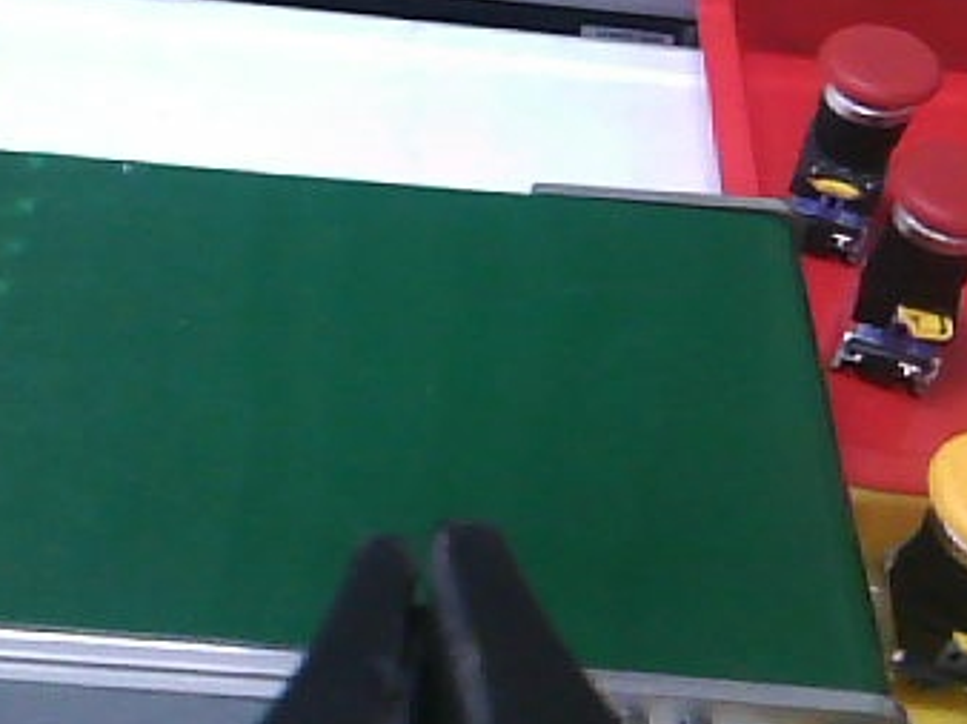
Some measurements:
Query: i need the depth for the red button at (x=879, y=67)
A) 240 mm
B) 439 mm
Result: B
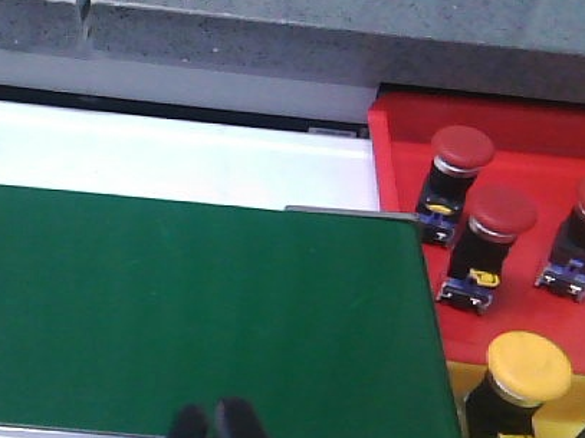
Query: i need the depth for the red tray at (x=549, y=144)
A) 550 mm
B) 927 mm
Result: A
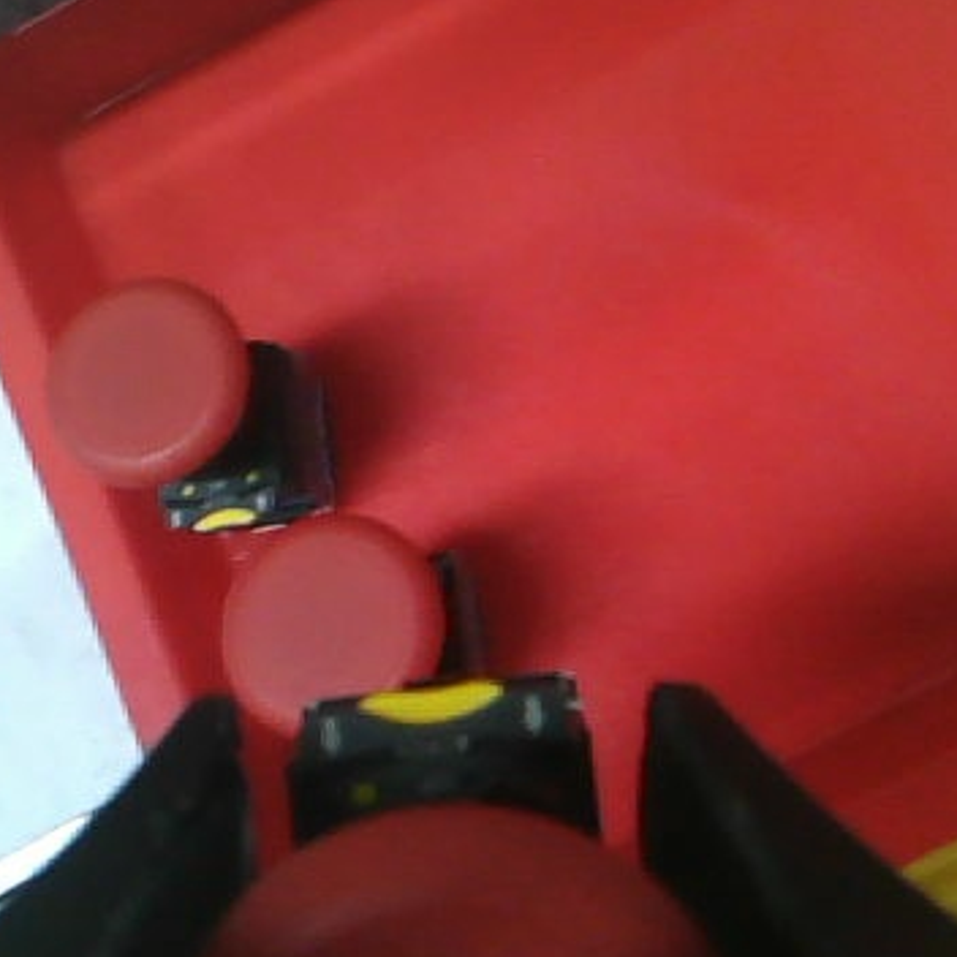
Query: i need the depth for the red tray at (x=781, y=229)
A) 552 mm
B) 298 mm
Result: B
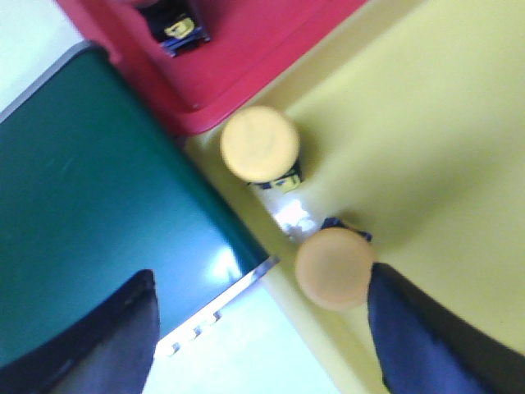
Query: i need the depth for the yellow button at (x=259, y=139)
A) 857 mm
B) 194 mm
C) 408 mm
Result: B
